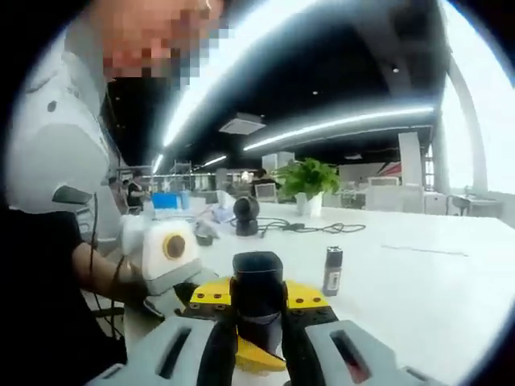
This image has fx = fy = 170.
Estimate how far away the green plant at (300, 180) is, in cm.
89.9
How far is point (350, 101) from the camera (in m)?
2.704
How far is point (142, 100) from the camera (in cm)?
220.8
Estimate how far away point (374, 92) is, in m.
2.192
